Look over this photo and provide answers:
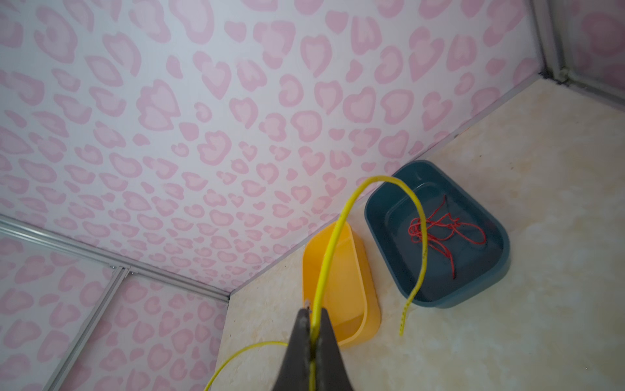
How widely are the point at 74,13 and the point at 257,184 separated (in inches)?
16.74

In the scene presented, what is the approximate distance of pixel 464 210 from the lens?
383mm

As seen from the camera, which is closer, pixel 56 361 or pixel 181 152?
pixel 181 152

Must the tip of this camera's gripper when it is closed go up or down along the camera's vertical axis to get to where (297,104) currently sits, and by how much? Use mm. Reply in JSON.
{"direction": "up", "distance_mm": 233}

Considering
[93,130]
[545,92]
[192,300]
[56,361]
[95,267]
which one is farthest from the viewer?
[192,300]

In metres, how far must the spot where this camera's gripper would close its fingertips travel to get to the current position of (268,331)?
0.640

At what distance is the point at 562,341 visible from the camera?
24.9 centimetres

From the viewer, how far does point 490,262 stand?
1.074 ft

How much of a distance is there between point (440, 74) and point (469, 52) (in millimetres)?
55

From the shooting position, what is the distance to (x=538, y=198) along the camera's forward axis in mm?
324

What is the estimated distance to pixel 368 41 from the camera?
15.43 inches

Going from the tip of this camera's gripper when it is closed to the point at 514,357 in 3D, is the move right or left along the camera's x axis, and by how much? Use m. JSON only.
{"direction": "right", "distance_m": 0.253}

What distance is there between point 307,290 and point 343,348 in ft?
0.437

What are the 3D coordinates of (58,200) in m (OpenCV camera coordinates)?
(-0.709, 0.010, 0.613)

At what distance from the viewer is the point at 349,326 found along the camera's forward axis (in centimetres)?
45.0

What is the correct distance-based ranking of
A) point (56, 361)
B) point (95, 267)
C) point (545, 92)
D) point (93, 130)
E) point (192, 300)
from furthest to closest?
1. point (192, 300)
2. point (95, 267)
3. point (56, 361)
4. point (93, 130)
5. point (545, 92)

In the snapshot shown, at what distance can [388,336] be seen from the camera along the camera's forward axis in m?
0.389

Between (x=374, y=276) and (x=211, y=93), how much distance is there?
49.3 centimetres

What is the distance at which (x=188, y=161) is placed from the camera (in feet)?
1.800

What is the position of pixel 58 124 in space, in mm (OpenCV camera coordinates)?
(-560, -149, 483)

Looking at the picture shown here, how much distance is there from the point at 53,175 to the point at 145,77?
404mm

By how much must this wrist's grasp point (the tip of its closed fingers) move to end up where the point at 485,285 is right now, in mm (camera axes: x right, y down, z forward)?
(242, 65, 208)

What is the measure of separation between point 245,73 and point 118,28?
0.217 metres

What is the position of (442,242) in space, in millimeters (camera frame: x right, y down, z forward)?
(236, 77, 391)

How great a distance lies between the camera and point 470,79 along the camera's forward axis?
43.6cm

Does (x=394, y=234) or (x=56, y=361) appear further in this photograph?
(x=56, y=361)

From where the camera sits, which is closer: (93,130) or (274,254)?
(93,130)
